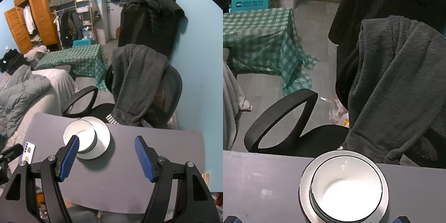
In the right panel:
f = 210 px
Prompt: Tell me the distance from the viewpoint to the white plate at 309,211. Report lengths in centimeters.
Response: 33.0 cm

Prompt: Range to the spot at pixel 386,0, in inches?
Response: 33.2 in

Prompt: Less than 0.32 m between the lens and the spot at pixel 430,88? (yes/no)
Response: No

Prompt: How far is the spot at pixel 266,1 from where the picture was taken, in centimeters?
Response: 161.4 cm

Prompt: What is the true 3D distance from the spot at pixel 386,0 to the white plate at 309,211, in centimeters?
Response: 89.1 cm

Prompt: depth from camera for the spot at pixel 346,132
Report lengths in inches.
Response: 29.9 in

